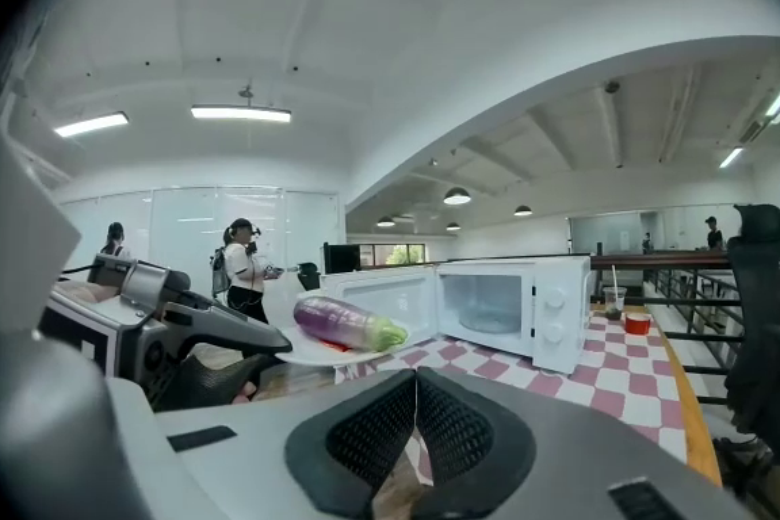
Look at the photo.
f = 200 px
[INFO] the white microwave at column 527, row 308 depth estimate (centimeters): 46.2
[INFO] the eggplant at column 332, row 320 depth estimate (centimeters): 20.4
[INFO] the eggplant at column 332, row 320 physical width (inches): 1.6
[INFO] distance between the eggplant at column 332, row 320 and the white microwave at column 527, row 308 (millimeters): 440
